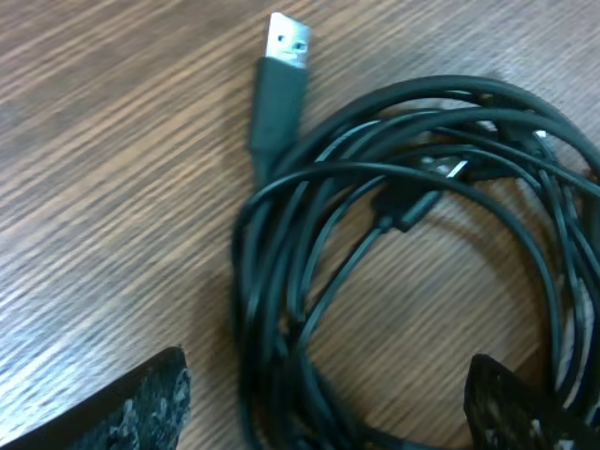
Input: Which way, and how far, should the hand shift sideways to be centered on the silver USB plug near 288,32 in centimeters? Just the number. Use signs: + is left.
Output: 1.2
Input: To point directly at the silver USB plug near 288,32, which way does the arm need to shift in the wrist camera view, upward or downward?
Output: up
